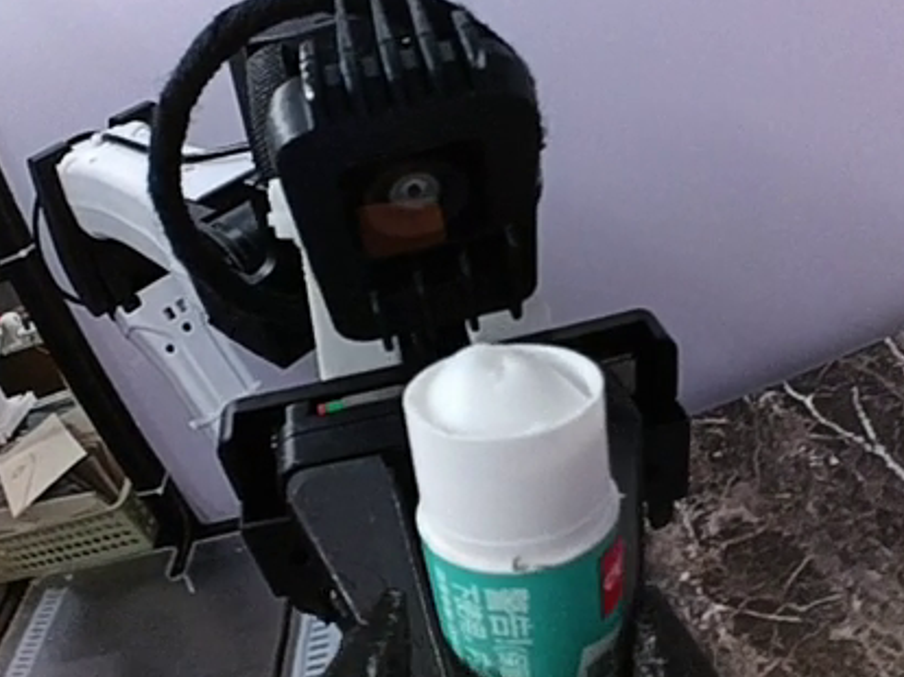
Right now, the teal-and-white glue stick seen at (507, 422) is 4.3 centimetres from the gripper tips.
